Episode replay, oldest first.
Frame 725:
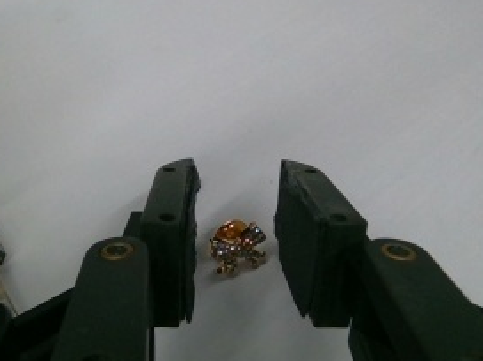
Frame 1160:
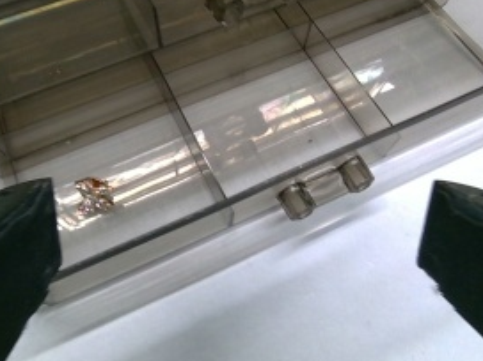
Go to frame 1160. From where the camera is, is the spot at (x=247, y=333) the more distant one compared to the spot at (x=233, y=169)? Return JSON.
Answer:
{"estimate": false}
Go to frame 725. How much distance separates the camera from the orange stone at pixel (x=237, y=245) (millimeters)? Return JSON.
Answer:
{"estimate_mm": 106}
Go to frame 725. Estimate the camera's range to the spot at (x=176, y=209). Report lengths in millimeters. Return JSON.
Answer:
{"estimate_mm": 76}
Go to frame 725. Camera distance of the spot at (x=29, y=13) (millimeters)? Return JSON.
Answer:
{"estimate_mm": 156}
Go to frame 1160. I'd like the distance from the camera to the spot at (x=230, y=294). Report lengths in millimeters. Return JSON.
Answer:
{"estimate_mm": 141}
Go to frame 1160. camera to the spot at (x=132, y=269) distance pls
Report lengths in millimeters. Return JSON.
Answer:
{"estimate_mm": 143}
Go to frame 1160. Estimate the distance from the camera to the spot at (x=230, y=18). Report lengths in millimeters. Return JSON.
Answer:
{"estimate_mm": 134}
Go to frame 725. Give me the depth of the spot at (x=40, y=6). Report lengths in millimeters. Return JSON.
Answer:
{"estimate_mm": 158}
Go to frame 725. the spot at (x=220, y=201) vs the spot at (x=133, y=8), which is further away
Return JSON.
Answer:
{"estimate": "spot at (x=133, y=8)"}
